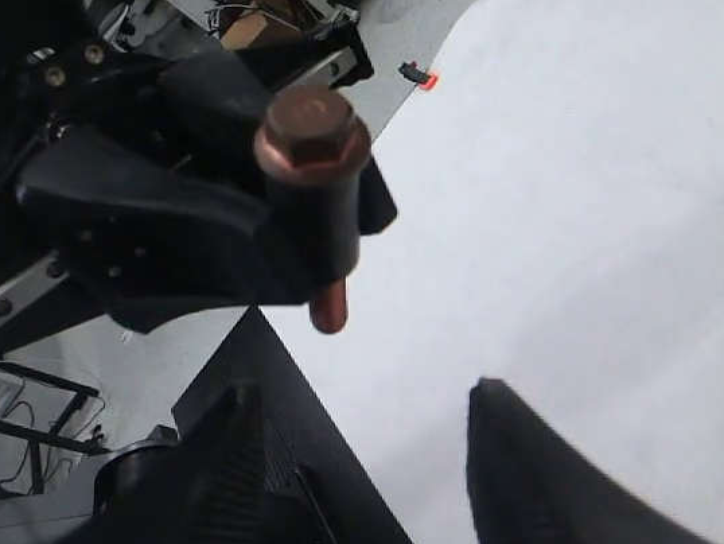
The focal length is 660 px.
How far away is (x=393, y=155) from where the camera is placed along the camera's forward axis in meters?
0.689

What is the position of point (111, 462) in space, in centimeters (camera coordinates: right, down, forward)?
(-17.4, 13.1, 46.9)

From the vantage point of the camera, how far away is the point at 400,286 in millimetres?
601

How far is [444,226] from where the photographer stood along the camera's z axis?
594mm

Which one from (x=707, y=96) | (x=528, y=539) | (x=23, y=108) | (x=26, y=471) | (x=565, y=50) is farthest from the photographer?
(x=26, y=471)

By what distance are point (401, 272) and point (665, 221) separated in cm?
23.2

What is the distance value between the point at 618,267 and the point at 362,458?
0.818 ft

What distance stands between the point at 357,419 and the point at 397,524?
96 millimetres

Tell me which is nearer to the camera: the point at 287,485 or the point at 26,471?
the point at 287,485

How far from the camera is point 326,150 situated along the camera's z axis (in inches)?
4.61

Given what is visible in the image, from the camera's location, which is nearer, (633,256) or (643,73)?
(633,256)

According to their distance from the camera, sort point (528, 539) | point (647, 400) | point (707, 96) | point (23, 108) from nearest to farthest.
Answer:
point (528, 539) < point (23, 108) < point (647, 400) < point (707, 96)

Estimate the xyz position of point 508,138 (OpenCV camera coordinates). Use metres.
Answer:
(0.130, -0.120, 0.585)

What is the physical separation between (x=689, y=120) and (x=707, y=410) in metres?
0.206

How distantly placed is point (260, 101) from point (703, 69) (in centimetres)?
44.6

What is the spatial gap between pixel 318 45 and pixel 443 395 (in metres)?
0.396

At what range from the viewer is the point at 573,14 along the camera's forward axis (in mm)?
594

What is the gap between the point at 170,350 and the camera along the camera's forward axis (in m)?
2.276

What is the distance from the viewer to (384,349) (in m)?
0.581

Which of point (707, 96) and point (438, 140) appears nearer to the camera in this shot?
point (707, 96)

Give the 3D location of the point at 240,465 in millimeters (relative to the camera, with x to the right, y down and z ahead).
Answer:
(-16, 26, 91)

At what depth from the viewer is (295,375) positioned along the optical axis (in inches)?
25.49

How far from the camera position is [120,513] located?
79mm
